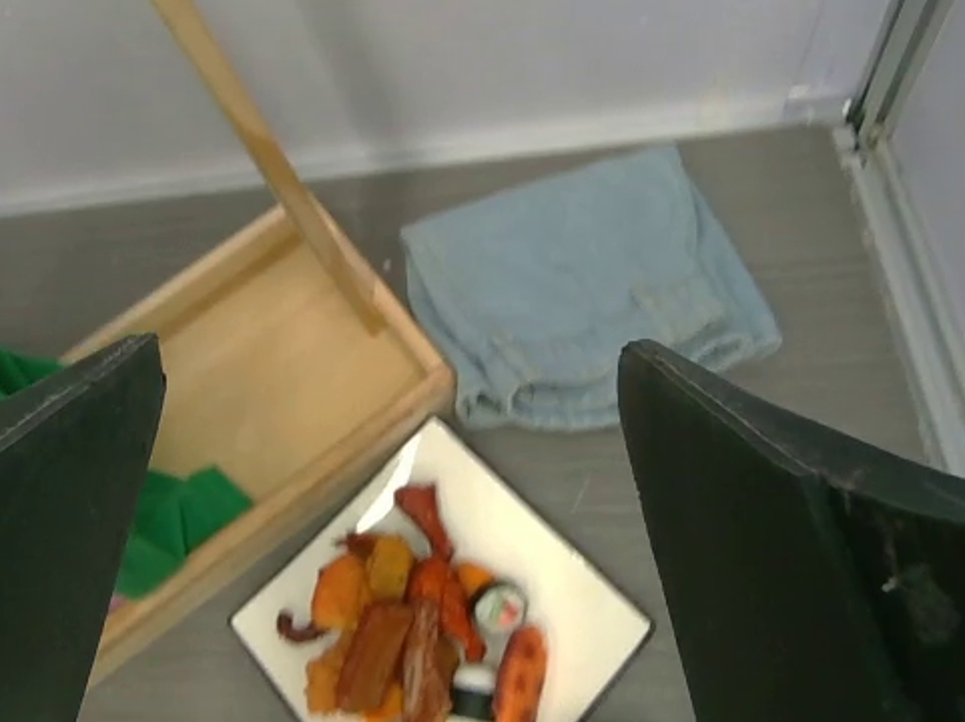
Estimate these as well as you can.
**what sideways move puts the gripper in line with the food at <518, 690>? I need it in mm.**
Right 77 millimeters.

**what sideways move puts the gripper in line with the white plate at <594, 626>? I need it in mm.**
Right 131 millimeters.

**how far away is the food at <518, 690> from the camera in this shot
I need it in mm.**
484 millimeters.

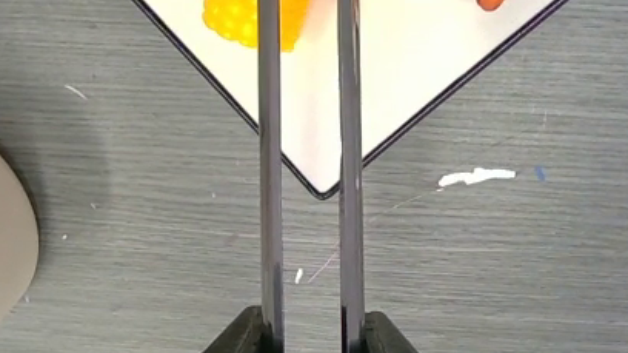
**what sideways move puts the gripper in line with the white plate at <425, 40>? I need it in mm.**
Right 39 millimeters.

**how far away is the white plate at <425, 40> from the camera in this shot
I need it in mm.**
214 millimeters.

